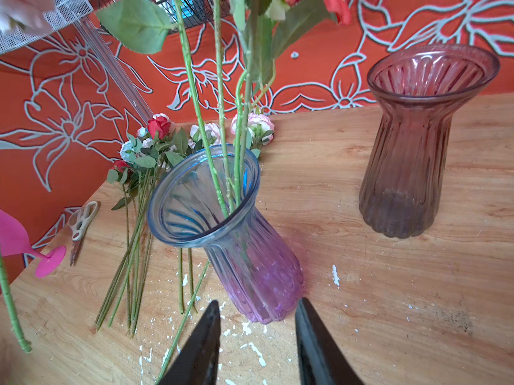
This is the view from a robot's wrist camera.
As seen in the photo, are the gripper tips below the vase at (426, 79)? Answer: yes
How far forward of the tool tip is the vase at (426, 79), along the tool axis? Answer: 196mm
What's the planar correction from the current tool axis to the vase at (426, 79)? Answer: right by 177mm / up by 82mm
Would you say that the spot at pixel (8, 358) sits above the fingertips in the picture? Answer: no
